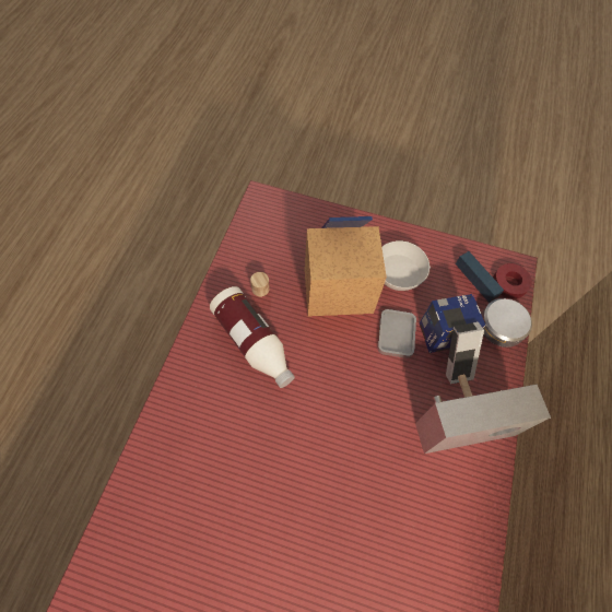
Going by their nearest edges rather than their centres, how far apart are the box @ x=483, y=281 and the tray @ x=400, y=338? About 0.14 m.
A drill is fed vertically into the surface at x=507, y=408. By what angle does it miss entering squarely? About 0°.
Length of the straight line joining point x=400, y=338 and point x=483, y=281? About 0.19 m.
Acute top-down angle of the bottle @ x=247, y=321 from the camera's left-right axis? About 53°.
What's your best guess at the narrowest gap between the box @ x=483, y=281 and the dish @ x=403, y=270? About 0.07 m.
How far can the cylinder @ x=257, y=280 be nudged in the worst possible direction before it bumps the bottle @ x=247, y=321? About 0.02 m.
